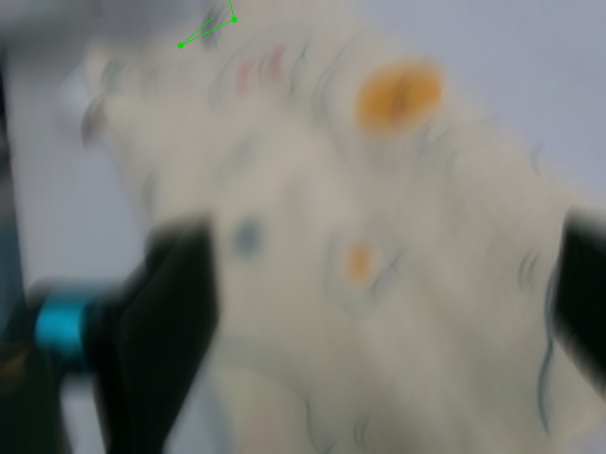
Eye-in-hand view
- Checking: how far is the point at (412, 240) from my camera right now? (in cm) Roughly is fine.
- 18 cm
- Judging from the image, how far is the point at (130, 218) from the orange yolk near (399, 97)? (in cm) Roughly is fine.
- 13 cm
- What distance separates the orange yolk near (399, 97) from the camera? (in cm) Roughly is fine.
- 20 cm
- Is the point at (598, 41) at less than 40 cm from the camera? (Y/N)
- Y
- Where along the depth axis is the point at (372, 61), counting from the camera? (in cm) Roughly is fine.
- 22 cm
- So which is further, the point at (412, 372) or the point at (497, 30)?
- The point at (497, 30)
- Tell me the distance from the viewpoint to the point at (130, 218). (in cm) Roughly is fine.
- 23 cm
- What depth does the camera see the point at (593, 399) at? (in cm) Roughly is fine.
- 13 cm
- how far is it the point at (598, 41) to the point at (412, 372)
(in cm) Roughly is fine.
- 18 cm
